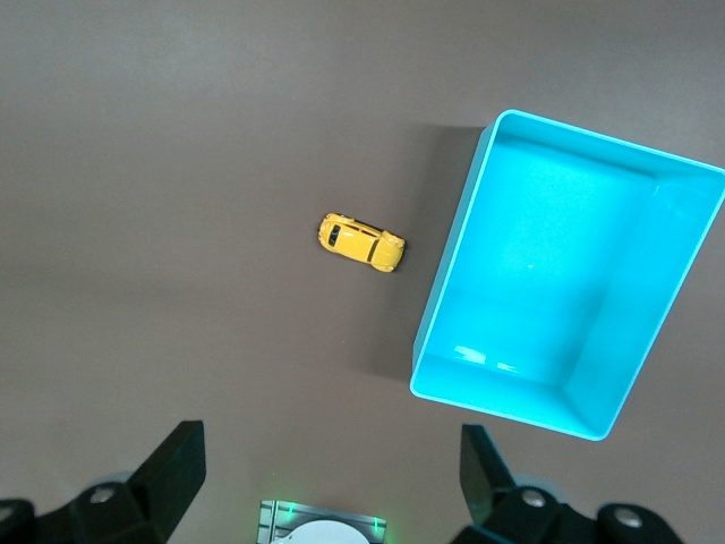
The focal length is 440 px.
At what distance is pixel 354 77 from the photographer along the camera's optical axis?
1.659 ft

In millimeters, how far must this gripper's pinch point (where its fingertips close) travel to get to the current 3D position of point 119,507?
78

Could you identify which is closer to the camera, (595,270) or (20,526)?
(20,526)

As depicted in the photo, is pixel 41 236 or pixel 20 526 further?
pixel 41 236

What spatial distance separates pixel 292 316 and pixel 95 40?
1.320 feet

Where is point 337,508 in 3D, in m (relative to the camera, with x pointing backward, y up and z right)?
(-0.669, -0.360, -0.043)

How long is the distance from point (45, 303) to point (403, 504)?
58.9cm

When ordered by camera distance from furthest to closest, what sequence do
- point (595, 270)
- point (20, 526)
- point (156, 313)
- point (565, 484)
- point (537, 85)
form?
point (565, 484) > point (156, 313) > point (595, 270) > point (537, 85) > point (20, 526)

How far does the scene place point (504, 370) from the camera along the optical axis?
594mm

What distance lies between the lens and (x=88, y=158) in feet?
1.77

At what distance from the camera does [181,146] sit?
0.53 m

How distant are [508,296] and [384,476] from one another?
32.5 cm

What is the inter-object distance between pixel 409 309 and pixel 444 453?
0.750 ft

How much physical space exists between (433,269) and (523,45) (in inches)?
10.91

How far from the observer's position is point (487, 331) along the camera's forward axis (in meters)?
0.58

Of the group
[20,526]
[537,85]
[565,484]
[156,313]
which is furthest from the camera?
[565,484]

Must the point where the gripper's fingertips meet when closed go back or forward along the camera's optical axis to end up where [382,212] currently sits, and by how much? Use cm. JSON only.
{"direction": "forward", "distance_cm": 38.3}

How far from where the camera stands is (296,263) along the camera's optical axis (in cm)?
56.9

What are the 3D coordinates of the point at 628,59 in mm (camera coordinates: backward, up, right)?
(-490, 242, 297)

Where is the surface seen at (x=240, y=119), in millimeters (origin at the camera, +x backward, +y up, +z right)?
(-523, 185, -149)

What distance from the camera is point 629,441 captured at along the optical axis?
617 mm

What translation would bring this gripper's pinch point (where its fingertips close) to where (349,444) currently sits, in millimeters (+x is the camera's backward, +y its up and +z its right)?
(-474, -190, -12)

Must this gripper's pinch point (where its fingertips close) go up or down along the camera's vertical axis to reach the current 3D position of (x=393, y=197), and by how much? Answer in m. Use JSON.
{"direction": "up", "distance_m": 0.153}

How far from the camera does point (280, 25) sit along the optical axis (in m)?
0.49

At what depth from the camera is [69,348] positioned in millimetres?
613

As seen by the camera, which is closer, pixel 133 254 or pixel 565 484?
pixel 133 254

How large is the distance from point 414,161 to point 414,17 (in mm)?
157
